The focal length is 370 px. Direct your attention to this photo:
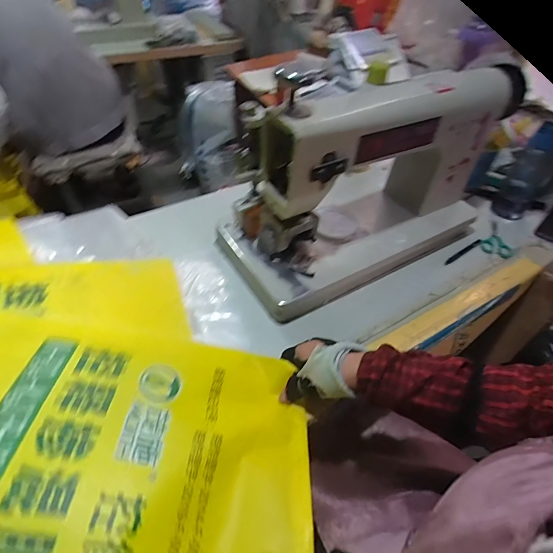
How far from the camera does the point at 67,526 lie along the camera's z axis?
0.332 meters

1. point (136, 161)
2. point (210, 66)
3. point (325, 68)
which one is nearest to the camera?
point (325, 68)

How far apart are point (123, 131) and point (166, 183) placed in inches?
26.10

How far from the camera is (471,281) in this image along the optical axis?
711 mm

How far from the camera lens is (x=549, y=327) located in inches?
30.11

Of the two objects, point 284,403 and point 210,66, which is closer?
point 284,403

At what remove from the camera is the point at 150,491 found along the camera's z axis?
1.194ft

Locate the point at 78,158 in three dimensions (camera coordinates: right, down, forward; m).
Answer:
(-0.727, -0.431, 1.345)

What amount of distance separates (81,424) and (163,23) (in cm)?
193.5

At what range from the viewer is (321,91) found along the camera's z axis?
1178 mm

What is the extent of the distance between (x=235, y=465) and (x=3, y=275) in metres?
0.448

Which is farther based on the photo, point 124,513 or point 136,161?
point 136,161

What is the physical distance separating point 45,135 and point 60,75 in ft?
0.686

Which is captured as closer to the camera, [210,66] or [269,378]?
[269,378]

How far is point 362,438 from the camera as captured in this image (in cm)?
64.7

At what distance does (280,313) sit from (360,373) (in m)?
0.191

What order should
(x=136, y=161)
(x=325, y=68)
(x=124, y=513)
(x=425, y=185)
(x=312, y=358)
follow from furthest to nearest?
(x=136, y=161) → (x=325, y=68) → (x=425, y=185) → (x=312, y=358) → (x=124, y=513)

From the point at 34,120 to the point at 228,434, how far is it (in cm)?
125.7

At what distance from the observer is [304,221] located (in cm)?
59.6

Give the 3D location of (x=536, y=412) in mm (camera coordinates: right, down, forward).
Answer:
(251, 132, 355)

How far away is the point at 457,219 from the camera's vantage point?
29.56 inches

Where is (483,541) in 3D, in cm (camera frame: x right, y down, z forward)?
(12.4, 15.8, 21.9)

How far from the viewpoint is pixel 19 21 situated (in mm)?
1031
